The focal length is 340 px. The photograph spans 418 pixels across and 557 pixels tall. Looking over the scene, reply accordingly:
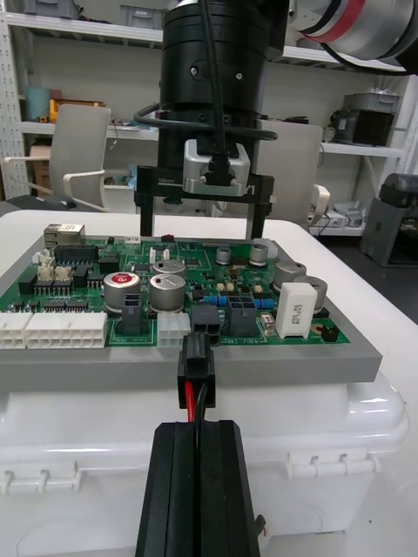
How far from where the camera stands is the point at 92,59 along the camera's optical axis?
245.4 cm

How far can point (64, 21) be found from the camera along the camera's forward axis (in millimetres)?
2017

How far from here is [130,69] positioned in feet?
8.222

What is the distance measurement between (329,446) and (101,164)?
1.681 m

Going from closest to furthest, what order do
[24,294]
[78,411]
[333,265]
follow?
1. [78,411]
2. [24,294]
3. [333,265]

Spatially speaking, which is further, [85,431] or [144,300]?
[144,300]

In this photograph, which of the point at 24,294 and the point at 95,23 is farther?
the point at 95,23

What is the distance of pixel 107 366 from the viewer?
0.469 ft

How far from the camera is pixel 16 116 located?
215.4 cm

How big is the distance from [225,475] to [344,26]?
1.277ft

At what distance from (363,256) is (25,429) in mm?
3078

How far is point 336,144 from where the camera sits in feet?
8.643

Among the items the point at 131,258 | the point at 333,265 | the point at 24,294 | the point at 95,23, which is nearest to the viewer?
the point at 24,294

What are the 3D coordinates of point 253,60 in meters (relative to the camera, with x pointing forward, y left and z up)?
(0.252, -0.036, 0.162)

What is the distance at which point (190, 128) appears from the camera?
9.43 inches

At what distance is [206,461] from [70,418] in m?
0.089

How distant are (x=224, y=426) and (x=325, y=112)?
331.0 cm

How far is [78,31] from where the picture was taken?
6.733 feet

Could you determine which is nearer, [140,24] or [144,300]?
[144,300]

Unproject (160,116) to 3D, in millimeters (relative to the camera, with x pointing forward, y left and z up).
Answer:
(267, 36, 127)

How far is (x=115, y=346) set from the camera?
0.497 feet

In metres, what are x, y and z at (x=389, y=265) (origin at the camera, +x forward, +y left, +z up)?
(2.710, -1.464, 0.091)

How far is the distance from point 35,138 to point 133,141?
681 millimetres
